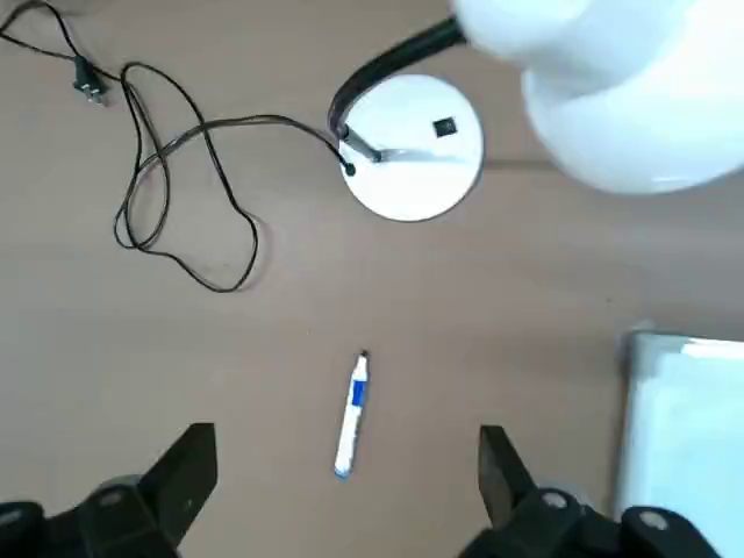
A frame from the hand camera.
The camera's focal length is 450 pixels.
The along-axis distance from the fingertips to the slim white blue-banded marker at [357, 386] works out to 29.3 centimetres.
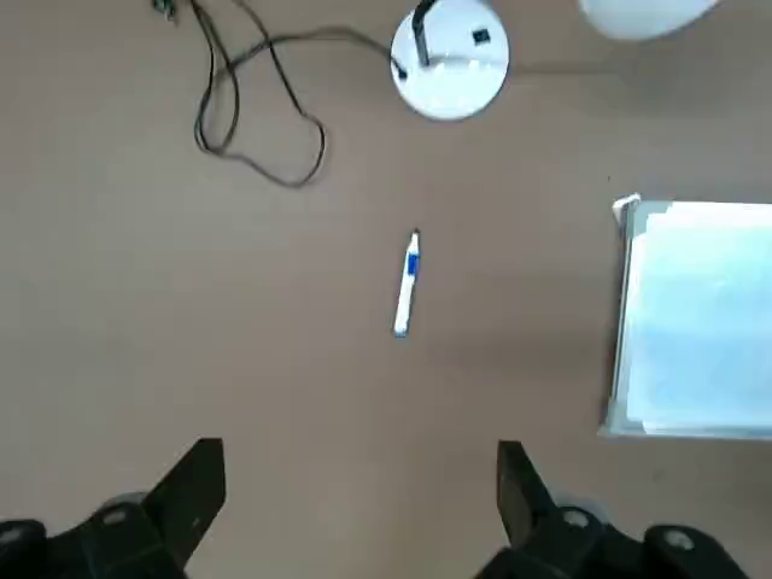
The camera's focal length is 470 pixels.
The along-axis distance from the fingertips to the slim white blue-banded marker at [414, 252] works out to 43.2 centimetres.
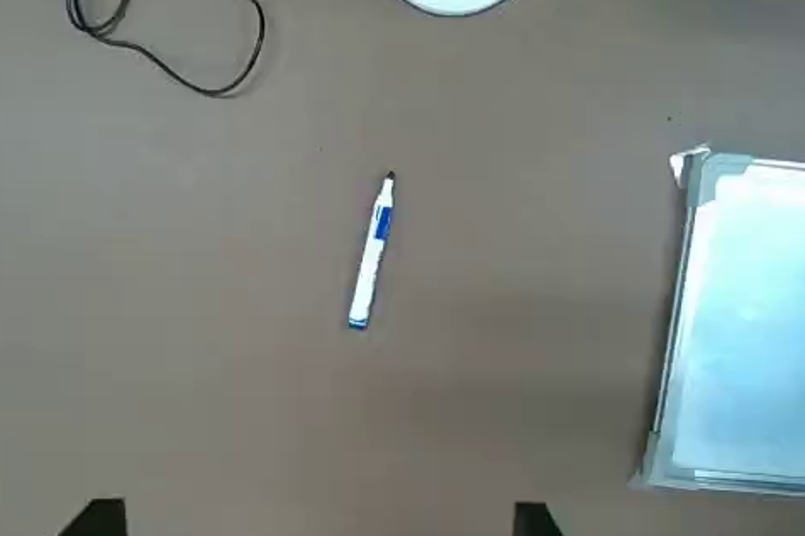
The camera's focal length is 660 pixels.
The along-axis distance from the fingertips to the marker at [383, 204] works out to 40.9 centimetres.
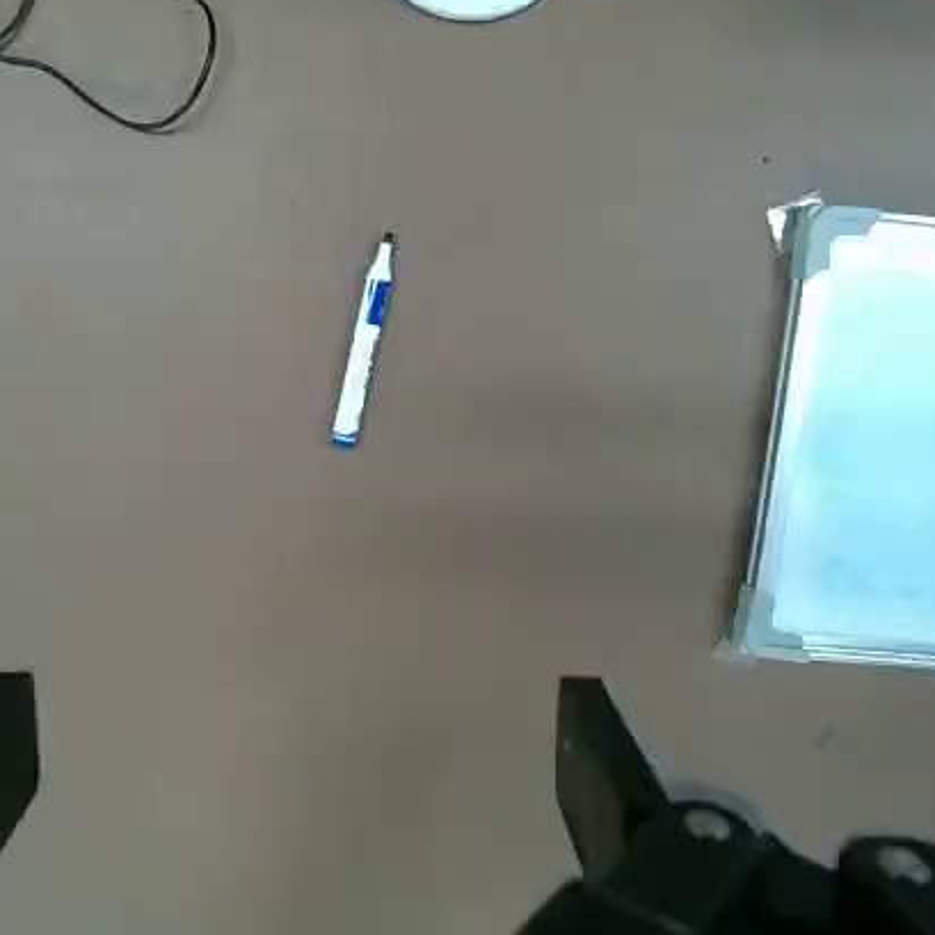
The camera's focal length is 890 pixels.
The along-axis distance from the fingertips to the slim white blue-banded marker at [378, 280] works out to 40.5 centimetres.
